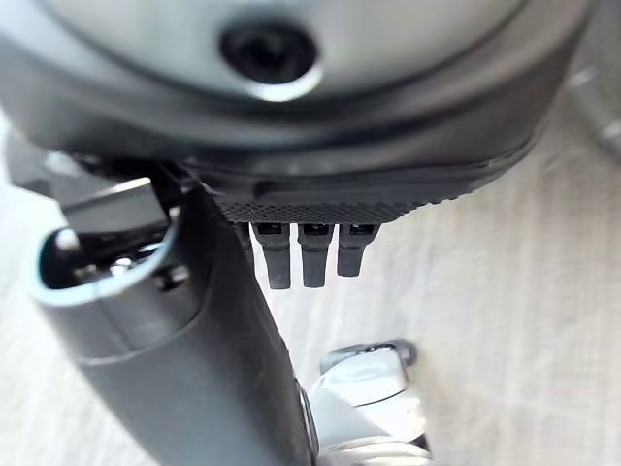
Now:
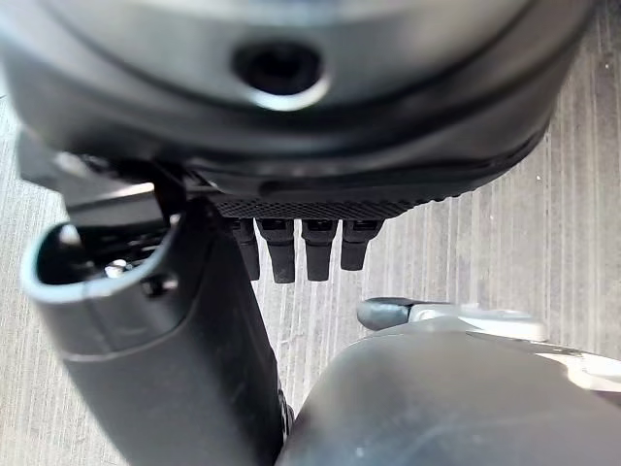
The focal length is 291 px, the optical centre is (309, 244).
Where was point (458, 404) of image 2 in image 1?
out of view
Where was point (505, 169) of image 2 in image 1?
on the gripper
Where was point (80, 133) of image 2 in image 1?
on the gripper
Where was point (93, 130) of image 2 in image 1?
on the gripper
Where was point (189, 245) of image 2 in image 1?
on the gripper
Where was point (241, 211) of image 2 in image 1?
on the gripper
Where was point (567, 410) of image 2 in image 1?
out of view
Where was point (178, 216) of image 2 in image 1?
on the gripper
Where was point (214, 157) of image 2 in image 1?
on the gripper
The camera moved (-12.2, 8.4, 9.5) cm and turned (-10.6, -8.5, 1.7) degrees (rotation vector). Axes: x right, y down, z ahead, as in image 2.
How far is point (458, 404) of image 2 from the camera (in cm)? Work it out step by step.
In image 1: out of view, so can't triangulate
Estimated depth ≈ 8.3 cm
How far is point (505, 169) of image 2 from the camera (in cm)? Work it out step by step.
In image 1: it moves with the camera, so can't triangulate
Estimated depth ≈ 7.1 cm
